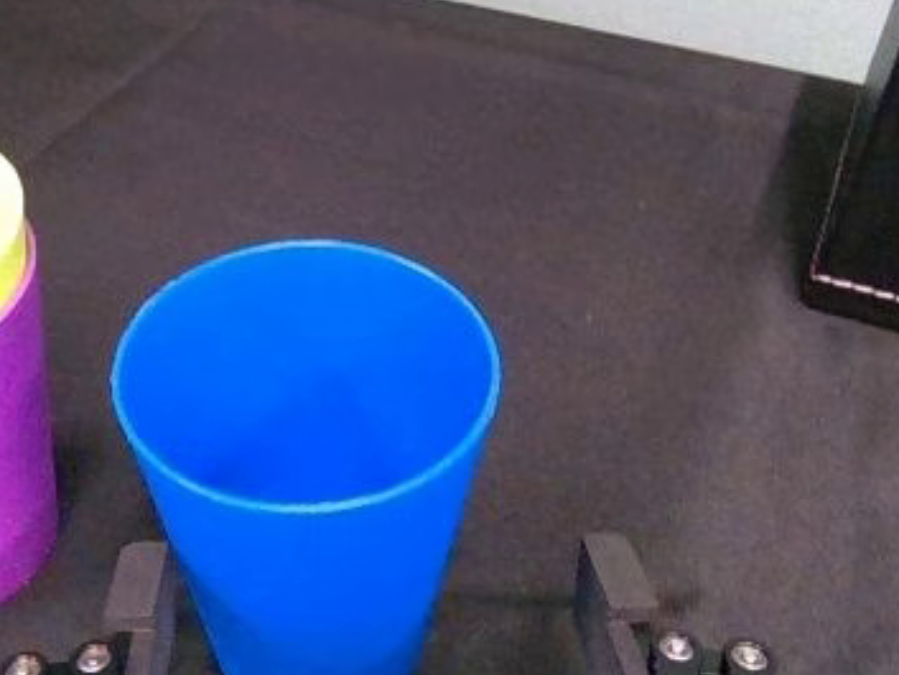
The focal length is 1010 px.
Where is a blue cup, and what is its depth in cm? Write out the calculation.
Location: (304, 385)
Edge pixels: (219, 660), (348, 244)
Size in pixels = √((348 - 219)² + (660 - 244)²) = 436 px
Actual size ≈ 8.4 cm
Distance from the camera = focal length × actual size / size in pixels = 1010 × 8.4 / 436 = 19.5 cm
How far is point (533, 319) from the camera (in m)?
0.295
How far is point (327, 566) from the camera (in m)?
0.153
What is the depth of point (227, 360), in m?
0.198
